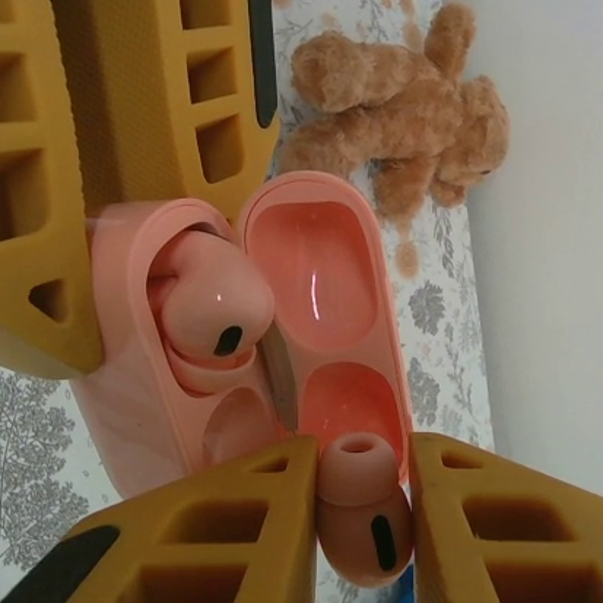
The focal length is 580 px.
- If the pink earbud @ 210,301 were pushed a little toward the right edge of the frame, would it get farther from the centre?
= no
- If the camera photo were rotated 180 degrees, which side of the pink earbud @ 210,301 would the small salmon-pink earbud @ 364,513 appear on: left or right?
= left
- A scan reads the image's pixels row by row starting from the top. Which does it reach first, the pink earbud @ 210,301 or the small salmon-pink earbud @ 364,513?
= the pink earbud
- If you crop this photo a little at a time from the bottom edge, which of the small salmon-pink earbud @ 364,513 or the pink earbud @ 210,301 gets cut off first?
= the small salmon-pink earbud
